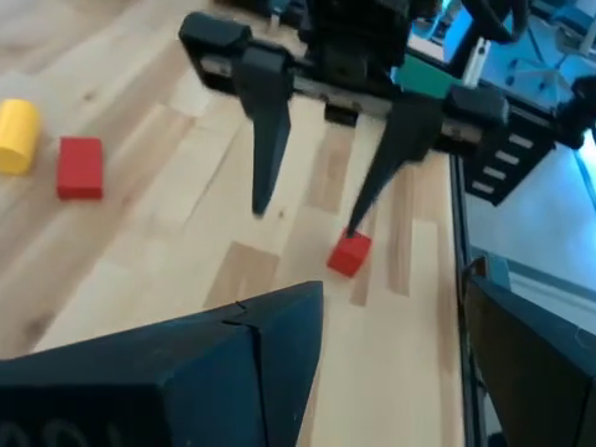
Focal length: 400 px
Could you tell me the width of the small red cube? -> 3.0 cm wide.
